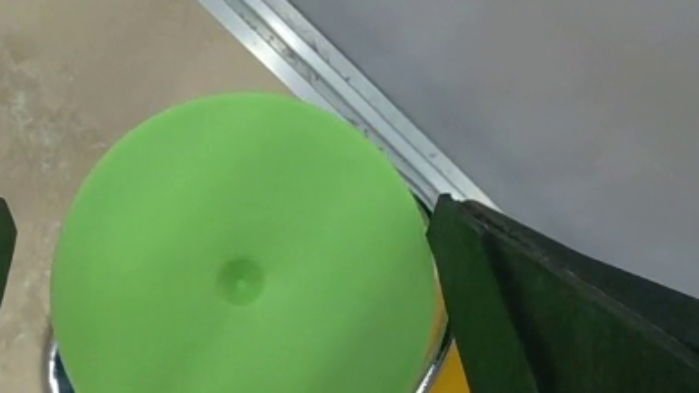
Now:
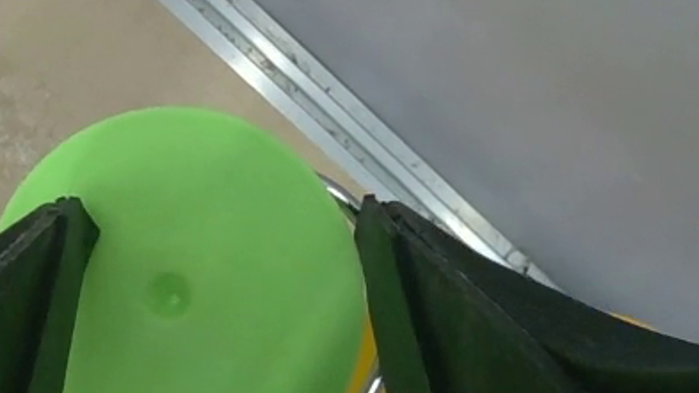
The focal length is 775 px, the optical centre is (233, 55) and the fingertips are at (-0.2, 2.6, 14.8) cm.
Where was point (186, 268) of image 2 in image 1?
[256, 254]
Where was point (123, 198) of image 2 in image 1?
[190, 184]
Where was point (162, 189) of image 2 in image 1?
[229, 176]
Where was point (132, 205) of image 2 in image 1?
[199, 191]
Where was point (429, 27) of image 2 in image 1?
[453, 17]
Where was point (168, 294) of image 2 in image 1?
[235, 280]
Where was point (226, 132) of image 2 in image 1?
[295, 121]
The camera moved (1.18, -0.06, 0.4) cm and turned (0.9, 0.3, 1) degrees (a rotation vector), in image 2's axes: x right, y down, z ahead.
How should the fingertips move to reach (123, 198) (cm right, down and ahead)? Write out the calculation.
Same point in image 1: (190, 184)
Lens distortion: small
With the camera's turn undone = (190, 184) rotated by (-0.9, -0.3, -1) degrees = (188, 197)
Shift in x = 188 - 123 = 65 px
Pixels from centre = 188 - 233 = -45 px
Depth = (focal length * move right - pixels from centre * move ahead) / shift = (775 * 1.18 - (-45) * 0.4) / 65 = (914.5 - (-18)) / 65 = 932.5 / 65 = 14.3 cm
Right of the camera = (x - centre x) * depth / focal length = (123 - 233) * 14.3 / 775 = -2.0 cm
Down from the camera = (y - centre y) * depth / focal length = (198 - 55) * 14.3 / 775 = 2.6 cm
From the fingertips = (right, down, depth) - fingertips = (-2.0, 2.6, 14.3) - (-0.2, 2.6, 14.8) = (-1.8, 0.0, -0.5) cm
Between the fingers? yes
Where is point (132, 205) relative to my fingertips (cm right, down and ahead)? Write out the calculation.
Same point in image 1: (199, 191)
Lens distortion: small
With the camera's turn undone = (199, 191) rotated by (-0.9, -0.3, -1) degrees = (197, 204)
Shift in x = 197 - 132 = 65 px
Pixels from centre = 197 - 233 = -36 px
Depth = (focal length * move right - pixels from centre * move ahead) / shift = (775 * 1.18 - (-36) * 0.4) / 65 = (914.5 - (-14.4)) / 65 = 928.9 / 65 = 14.3 cm
Right of the camera = (x - centre x) * depth / focal length = (132 - 233) * 14.3 / 775 = -1.9 cm
Down from the camera = (y - centre y) * depth / focal length = (205 - 55) * 14.3 / 775 = 2.8 cm
From the fingertips = (right, down, depth) - fingertips = (-1.9, 2.8, 14.3) - (-0.2, 2.6, 14.8) = (-1.7, 0.2, -0.5) cm
Between the fingers? yes
